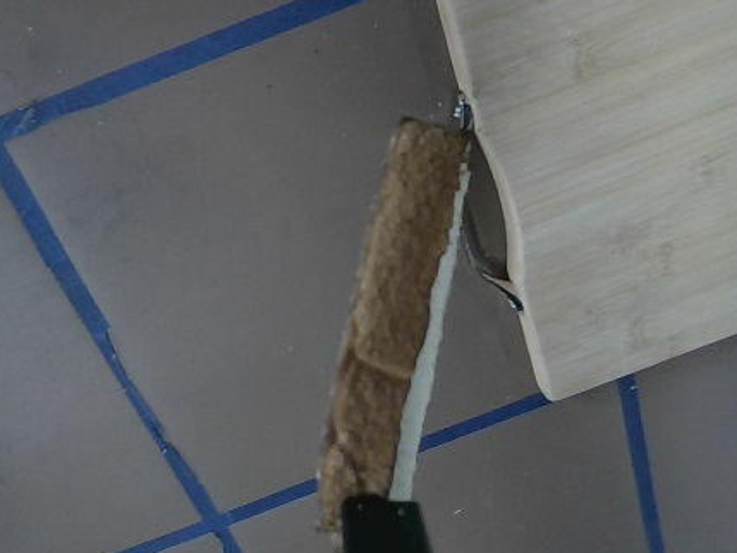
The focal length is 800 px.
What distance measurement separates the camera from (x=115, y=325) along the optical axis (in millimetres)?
360

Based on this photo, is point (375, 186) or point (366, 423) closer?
point (366, 423)

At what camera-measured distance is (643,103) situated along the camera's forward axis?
343 mm

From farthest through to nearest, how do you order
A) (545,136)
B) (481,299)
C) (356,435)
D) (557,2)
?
1. (481,299)
2. (545,136)
3. (557,2)
4. (356,435)

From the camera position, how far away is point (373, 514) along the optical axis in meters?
0.151

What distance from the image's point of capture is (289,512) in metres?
0.438

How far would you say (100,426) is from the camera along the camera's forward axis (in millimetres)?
386

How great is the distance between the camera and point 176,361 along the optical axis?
37.6 cm

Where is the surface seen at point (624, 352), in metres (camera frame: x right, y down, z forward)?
(0.128, 0.038, 0.411)

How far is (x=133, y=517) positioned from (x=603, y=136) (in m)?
0.301

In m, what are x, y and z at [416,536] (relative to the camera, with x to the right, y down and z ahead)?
(0.008, 0.046, 0.142)

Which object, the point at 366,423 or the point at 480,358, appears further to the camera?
the point at 480,358

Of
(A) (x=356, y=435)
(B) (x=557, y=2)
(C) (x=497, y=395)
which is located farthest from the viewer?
(C) (x=497, y=395)

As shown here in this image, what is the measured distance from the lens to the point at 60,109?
0.308 meters

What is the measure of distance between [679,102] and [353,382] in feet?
0.774

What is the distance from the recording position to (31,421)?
376 mm

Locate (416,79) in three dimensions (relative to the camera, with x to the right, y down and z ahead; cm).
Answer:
(2.0, -8.2, 33.3)

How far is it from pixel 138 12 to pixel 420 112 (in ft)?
0.397

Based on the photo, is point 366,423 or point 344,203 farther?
point 344,203

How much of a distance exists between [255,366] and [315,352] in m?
0.030

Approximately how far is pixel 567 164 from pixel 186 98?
0.164 m

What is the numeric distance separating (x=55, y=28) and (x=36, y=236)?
0.089 meters

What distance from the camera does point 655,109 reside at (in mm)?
345
